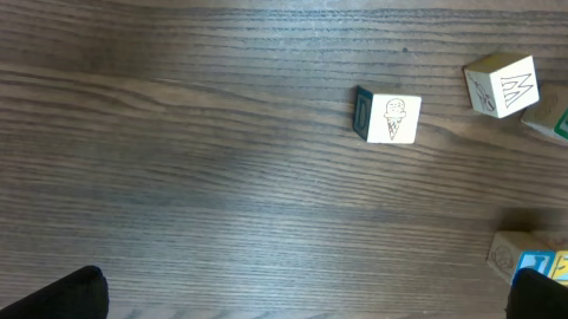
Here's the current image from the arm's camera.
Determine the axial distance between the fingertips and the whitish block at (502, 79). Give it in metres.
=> 0.156
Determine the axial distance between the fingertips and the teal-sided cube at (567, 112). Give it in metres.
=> 0.161
